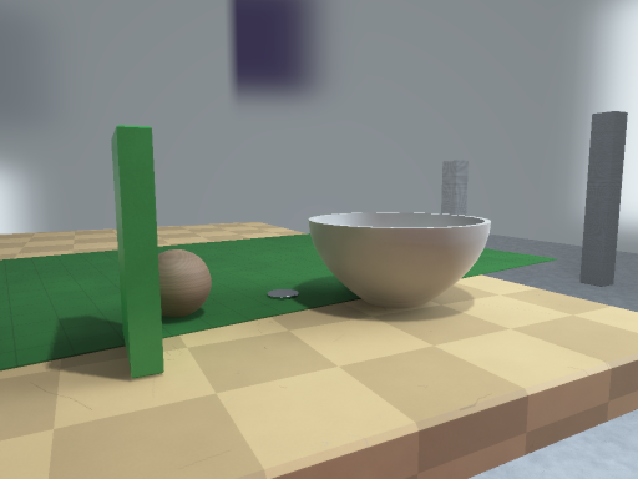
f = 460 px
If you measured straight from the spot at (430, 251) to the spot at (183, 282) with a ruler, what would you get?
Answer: 0.137 m.
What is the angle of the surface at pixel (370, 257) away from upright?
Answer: 23 deg.
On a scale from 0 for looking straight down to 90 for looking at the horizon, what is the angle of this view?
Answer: 82 deg.
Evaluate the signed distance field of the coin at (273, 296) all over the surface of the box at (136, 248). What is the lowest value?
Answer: 0.087 m.
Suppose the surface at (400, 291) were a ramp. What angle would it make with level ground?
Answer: 45 deg.
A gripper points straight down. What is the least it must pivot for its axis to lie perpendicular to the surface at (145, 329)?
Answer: 90 deg.
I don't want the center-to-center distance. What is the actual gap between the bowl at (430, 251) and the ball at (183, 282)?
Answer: 0.067 m.
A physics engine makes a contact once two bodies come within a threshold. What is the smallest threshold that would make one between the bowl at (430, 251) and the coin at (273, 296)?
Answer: 0.029 m.
